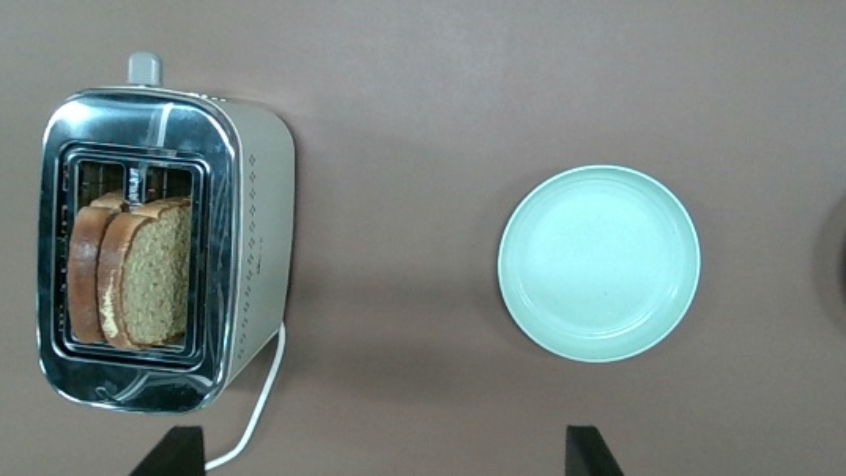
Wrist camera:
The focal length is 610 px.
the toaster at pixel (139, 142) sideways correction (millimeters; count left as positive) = 200
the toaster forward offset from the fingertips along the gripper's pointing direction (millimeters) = 290
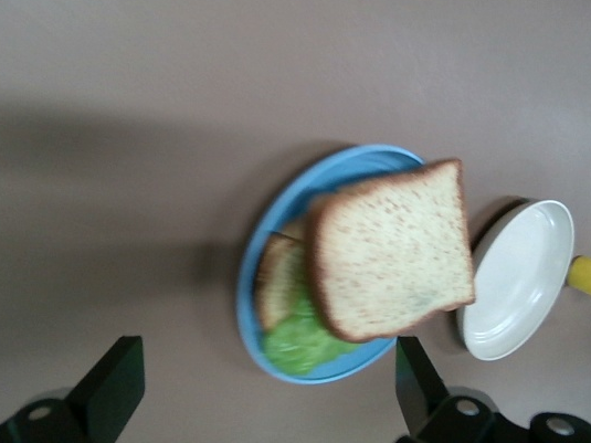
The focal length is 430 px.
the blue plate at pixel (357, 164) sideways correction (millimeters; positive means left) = -53
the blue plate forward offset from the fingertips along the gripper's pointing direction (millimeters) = 158
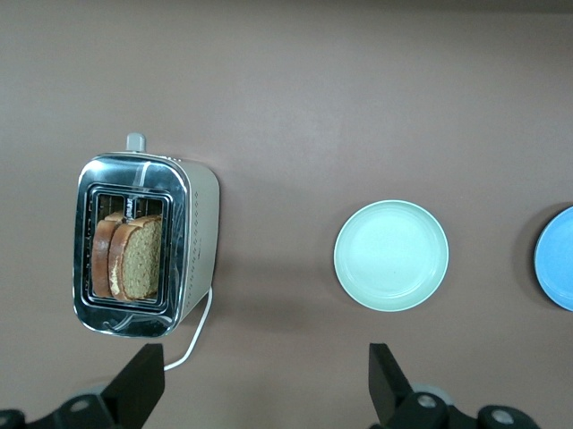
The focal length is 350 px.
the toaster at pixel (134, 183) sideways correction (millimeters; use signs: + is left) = 190
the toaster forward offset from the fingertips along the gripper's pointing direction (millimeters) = 291
